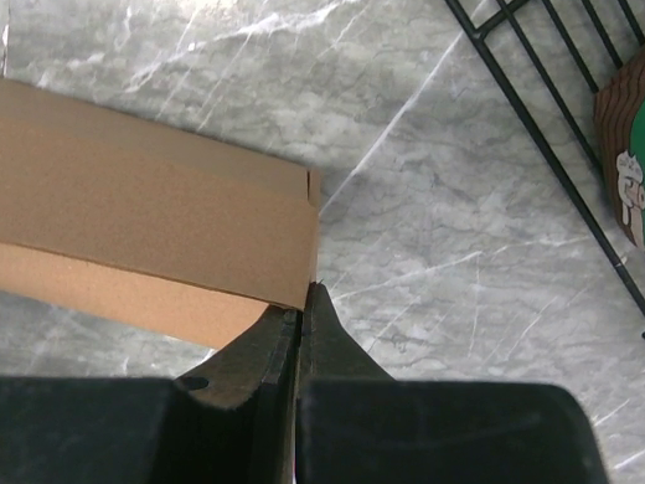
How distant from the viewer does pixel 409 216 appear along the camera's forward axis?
261mm

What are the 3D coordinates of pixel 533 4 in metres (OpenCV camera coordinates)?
(0.097, -0.109, 0.222)

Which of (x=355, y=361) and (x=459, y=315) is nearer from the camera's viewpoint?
(x=355, y=361)

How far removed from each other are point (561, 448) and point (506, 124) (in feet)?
0.78

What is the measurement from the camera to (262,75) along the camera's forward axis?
0.761 ft

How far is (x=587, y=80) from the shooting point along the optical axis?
224mm

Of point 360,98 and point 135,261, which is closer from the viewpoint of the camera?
point 135,261

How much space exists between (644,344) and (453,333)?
120mm

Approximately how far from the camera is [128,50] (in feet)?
0.74

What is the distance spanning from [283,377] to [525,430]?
5.3 centimetres

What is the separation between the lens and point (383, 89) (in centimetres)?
23.6

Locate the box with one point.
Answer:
(101, 200)

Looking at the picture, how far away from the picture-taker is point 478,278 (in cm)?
27.6

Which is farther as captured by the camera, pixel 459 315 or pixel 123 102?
pixel 459 315

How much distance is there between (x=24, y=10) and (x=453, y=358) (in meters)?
0.29

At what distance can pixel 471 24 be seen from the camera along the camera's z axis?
214mm

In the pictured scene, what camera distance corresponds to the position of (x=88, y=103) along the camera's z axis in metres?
0.23

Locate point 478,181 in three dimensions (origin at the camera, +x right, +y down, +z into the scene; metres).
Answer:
(0.081, -0.031, 0.255)
